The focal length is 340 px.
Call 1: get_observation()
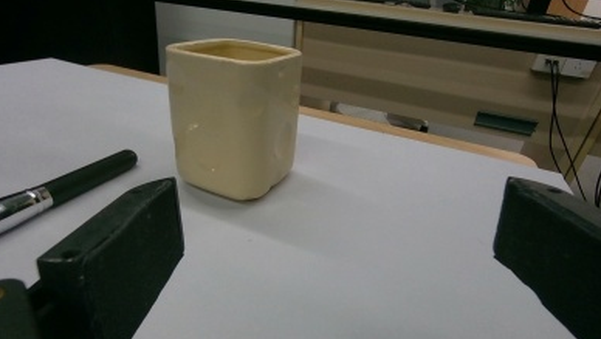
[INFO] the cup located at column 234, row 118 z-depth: 22.7 cm
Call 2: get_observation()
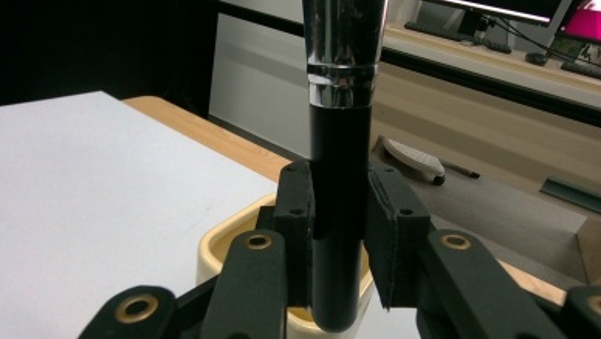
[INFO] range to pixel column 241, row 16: 124.7 cm
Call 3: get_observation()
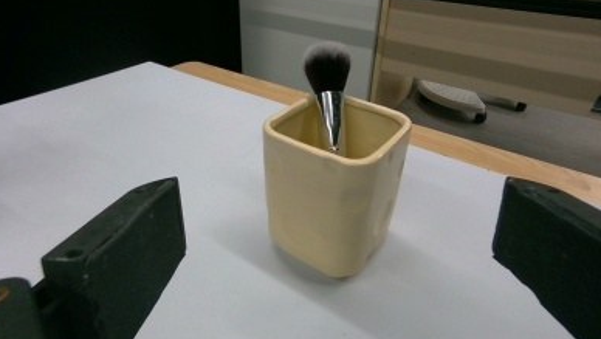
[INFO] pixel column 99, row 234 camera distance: 6.4 cm
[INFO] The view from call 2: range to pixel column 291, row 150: 168.4 cm
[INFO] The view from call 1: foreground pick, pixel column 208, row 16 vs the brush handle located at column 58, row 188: the brush handle located at column 58, row 188
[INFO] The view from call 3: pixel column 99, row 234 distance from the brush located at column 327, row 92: 19.8 cm
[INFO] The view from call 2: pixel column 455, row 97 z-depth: 120.5 cm
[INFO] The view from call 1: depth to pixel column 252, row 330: 17.1 cm
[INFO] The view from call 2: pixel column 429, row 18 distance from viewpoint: 176.6 cm
